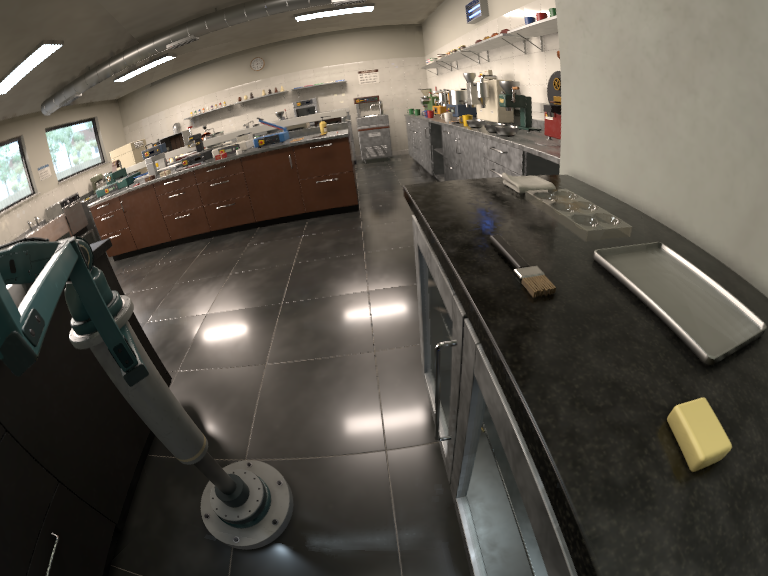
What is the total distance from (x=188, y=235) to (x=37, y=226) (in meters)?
3.292

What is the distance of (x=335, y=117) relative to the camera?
3.620m

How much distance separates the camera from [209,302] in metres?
2.355

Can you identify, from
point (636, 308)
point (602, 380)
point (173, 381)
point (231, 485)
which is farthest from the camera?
point (173, 381)

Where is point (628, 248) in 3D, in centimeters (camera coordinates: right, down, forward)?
(46.5, -7.5, 51.6)

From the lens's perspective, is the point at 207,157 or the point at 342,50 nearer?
the point at 207,157

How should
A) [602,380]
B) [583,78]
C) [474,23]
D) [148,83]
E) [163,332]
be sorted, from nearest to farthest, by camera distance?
[602,380]
[583,78]
[163,332]
[474,23]
[148,83]

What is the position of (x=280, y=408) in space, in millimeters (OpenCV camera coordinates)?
(-486, 566, 1452)

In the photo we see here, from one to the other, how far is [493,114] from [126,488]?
3.833 meters

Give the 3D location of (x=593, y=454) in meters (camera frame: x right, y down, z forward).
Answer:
(0.188, 0.149, 0.233)

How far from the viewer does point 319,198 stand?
3.499 meters

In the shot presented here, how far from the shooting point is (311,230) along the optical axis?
11.032 ft

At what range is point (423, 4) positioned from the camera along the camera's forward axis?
3.967 metres

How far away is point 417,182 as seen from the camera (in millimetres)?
4552

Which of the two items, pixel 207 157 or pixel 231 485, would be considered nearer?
pixel 231 485

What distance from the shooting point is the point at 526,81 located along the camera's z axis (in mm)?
2489

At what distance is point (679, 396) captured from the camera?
9.96 inches

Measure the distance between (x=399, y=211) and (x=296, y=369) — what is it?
2344mm

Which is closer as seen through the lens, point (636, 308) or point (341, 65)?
point (636, 308)

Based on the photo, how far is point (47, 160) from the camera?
3357 millimetres

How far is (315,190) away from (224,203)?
3.487 feet

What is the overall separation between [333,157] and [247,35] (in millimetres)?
3604

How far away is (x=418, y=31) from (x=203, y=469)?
7439 millimetres
